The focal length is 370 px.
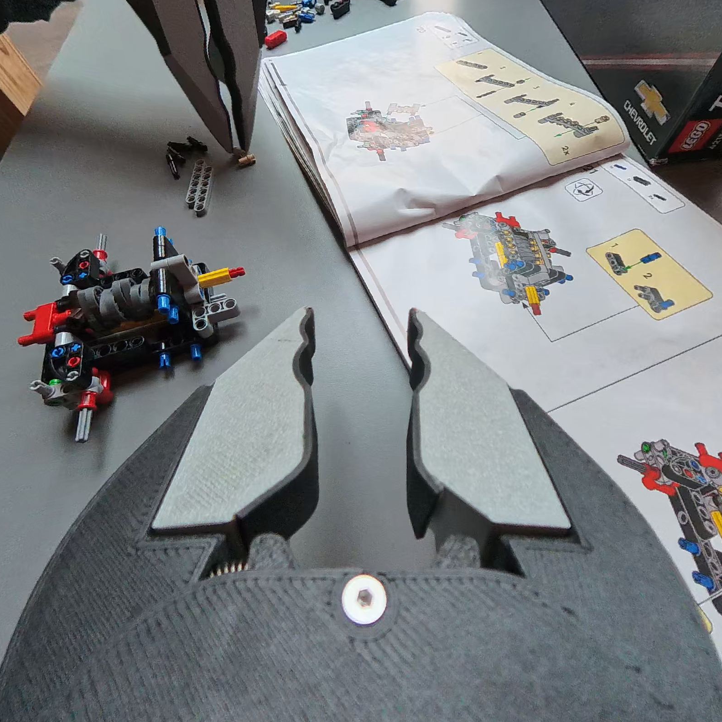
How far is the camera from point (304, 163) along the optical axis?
25.4 cm

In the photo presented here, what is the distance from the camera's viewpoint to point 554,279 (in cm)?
19.4

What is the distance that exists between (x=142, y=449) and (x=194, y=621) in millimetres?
40

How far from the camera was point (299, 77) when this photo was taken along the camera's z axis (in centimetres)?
31.6

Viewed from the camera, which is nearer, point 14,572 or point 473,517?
point 473,517

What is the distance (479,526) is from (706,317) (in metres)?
0.189

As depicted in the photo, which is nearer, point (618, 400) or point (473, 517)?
point (473, 517)

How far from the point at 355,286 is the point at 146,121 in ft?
0.874

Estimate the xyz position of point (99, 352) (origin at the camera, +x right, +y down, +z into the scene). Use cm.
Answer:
(-13.0, -0.4, 18.4)

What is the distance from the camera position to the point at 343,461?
16.5 cm

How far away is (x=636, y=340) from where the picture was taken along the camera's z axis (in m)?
0.174

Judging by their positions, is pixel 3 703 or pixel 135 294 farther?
pixel 135 294

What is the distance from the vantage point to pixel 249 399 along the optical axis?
9.0 centimetres

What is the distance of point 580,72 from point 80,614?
413mm

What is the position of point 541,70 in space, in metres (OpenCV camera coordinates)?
(0.148, -0.237, 0.290)

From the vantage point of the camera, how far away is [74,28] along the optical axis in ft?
1.372

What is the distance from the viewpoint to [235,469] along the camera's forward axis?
7.3 centimetres

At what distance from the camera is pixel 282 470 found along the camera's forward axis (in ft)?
0.240

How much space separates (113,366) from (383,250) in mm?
158

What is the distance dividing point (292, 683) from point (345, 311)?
0.171 metres

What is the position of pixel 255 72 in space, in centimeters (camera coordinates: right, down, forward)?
(-7.3, -20.0, 24.7)
